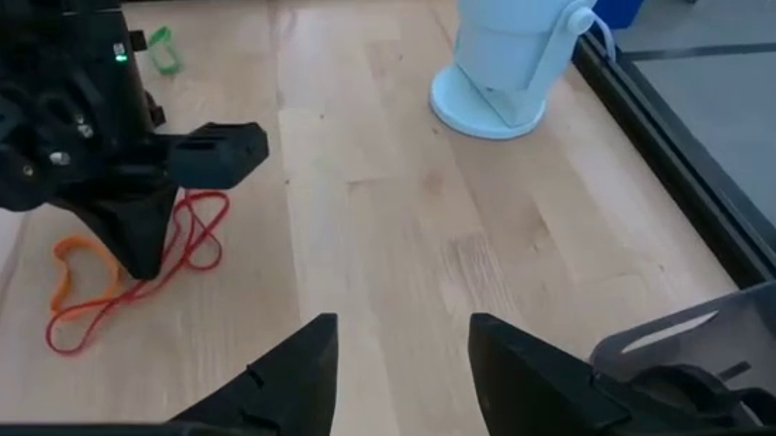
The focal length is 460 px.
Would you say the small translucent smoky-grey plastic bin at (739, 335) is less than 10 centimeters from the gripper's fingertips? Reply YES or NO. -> NO
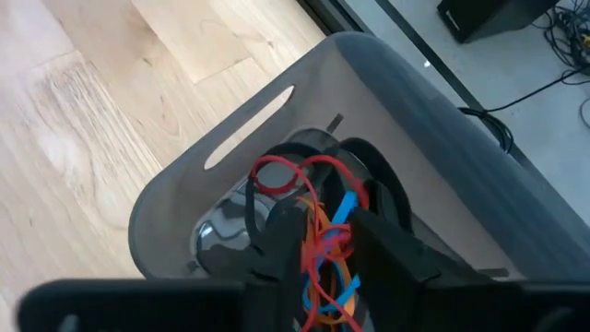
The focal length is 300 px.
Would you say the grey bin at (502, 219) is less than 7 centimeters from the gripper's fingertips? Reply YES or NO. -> NO
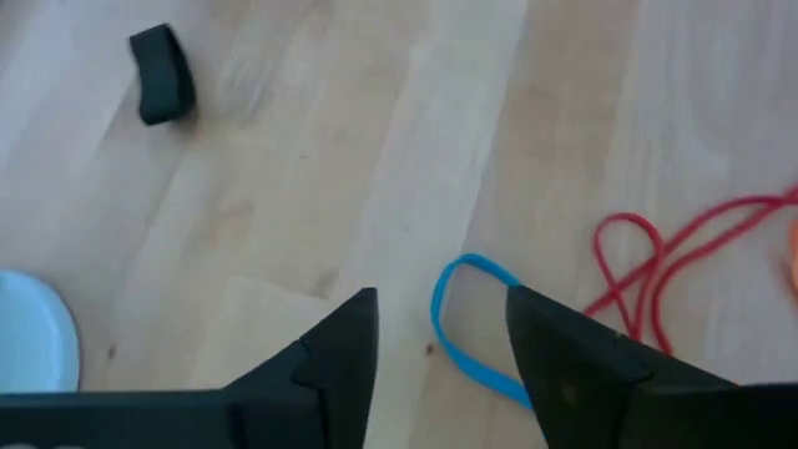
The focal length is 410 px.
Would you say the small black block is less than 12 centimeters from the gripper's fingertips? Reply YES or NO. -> NO
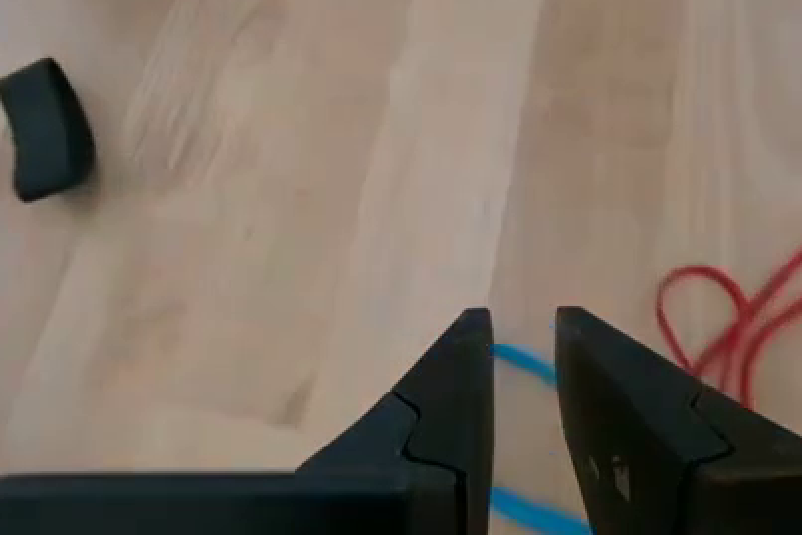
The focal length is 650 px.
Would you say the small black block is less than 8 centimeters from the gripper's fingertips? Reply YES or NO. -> NO
